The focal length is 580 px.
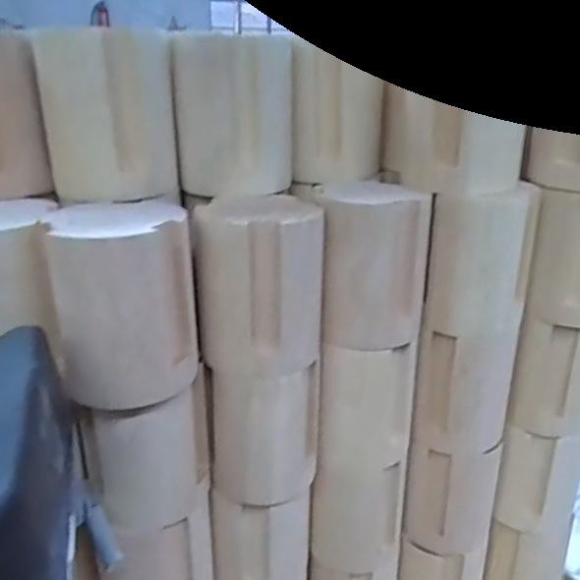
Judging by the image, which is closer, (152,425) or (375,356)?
(152,425)

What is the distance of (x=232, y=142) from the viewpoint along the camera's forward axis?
378mm

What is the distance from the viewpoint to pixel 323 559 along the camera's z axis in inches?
18.38

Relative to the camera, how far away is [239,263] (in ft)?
1.100

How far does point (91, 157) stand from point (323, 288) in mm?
170

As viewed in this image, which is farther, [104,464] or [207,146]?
[207,146]

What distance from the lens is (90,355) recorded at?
30.9 cm

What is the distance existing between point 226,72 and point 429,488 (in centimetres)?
34.4

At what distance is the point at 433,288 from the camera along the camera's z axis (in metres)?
0.405

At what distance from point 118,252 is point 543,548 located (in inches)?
17.45

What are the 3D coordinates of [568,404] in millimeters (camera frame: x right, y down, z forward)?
(217, 89, 449)

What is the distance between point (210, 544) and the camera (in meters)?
0.419

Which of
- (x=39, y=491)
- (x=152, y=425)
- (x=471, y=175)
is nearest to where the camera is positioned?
(x=39, y=491)

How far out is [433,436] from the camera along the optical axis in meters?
0.443

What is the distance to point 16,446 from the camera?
0.660 feet

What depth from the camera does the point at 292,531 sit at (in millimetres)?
423

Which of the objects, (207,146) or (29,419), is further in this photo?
(207,146)

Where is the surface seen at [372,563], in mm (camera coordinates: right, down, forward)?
(65, 217, 456)

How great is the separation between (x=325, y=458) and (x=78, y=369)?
20.2cm

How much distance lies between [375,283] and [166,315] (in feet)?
0.438

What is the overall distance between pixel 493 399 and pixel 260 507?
0.188 m

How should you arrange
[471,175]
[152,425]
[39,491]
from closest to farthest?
[39,491] < [152,425] < [471,175]

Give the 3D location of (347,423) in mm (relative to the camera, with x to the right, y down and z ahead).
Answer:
(42, 96, 417)
